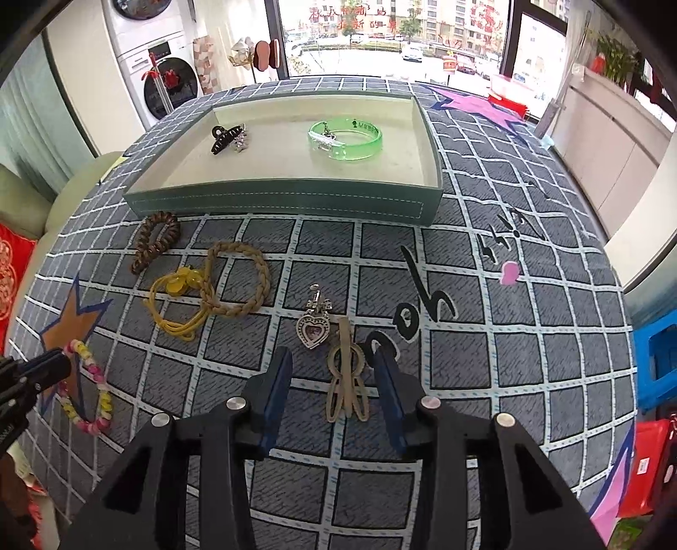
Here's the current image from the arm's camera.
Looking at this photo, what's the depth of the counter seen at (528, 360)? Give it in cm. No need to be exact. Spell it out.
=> Twelve centimetres
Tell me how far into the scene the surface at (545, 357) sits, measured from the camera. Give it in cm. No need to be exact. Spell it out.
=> Twelve centimetres
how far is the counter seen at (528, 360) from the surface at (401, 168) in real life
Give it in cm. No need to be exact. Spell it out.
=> Nineteen centimetres
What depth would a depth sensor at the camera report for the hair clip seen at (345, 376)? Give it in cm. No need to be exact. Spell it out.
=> Thirteen centimetres
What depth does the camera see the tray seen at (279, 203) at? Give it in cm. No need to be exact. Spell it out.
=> Eighteen centimetres
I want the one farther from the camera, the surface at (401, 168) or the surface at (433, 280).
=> The surface at (401, 168)
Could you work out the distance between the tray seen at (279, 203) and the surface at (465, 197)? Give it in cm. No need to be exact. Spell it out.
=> Fifteen centimetres
